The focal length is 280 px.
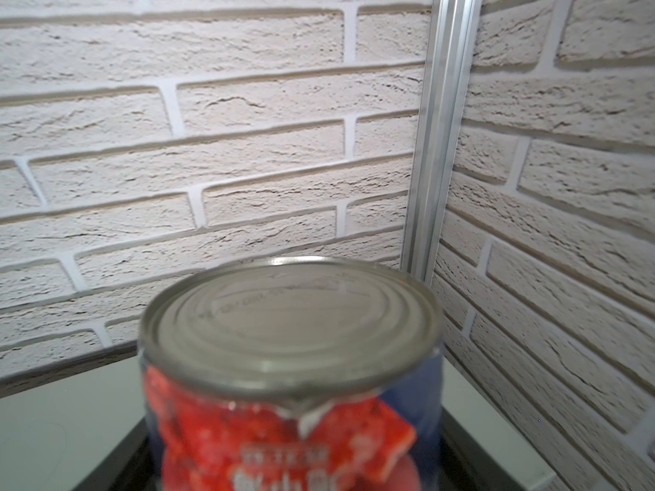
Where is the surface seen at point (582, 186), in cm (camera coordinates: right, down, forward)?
(19.0, -4.2, 23.2)

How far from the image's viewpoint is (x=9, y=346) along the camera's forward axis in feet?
0.909

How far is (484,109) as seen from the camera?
297 mm

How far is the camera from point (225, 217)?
1.004ft

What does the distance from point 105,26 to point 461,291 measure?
1.468 feet

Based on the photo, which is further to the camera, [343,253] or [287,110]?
[343,253]

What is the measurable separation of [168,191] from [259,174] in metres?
0.097

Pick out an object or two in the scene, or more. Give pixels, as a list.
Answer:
- tall blue can [292, 340]

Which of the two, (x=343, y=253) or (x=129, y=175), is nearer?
(x=129, y=175)

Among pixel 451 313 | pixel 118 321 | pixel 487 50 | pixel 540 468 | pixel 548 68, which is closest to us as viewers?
pixel 540 468

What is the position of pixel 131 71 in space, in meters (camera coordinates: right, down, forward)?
(-0.169, -0.141, 0.215)

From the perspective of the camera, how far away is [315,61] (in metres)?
0.270

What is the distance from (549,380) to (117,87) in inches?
18.41

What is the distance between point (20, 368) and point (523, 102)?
1.970ft

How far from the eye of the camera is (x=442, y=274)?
406 mm

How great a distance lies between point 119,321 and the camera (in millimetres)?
314

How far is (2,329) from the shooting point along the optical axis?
0.266 metres

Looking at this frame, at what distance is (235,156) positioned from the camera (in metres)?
0.280
